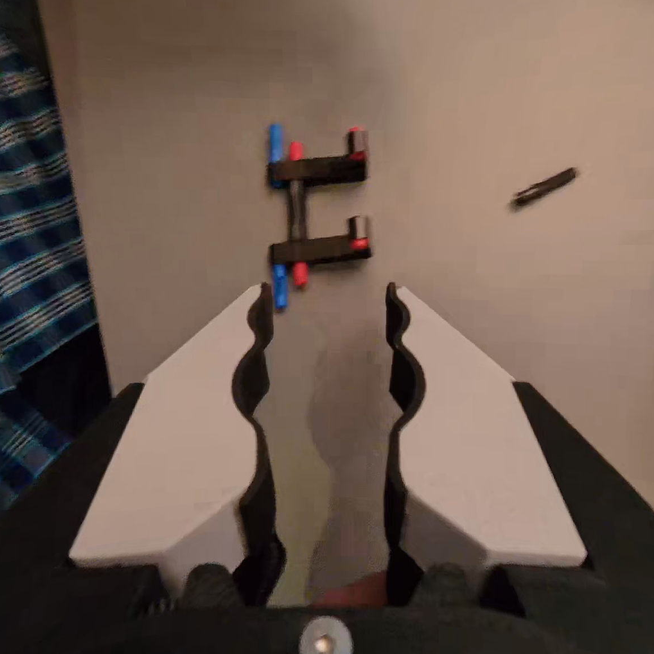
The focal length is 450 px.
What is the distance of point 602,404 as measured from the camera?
0.16 meters

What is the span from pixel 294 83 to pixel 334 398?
12.9 centimetres

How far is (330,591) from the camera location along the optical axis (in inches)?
6.25

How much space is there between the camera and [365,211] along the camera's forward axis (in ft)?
0.58

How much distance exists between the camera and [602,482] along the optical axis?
7.2 cm

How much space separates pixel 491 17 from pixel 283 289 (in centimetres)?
13.6

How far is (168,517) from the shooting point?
6.6cm

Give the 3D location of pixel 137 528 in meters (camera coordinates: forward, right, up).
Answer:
(0.065, -0.027, -0.029)

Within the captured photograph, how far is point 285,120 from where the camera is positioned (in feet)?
0.61

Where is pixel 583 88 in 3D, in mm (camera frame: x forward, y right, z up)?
(173, 98, 91)

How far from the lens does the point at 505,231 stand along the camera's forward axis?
0.557 ft

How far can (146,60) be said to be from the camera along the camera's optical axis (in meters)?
0.20

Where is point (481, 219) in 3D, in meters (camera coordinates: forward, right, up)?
(0.171, 0.059, 0.040)

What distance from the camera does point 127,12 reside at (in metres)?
0.20
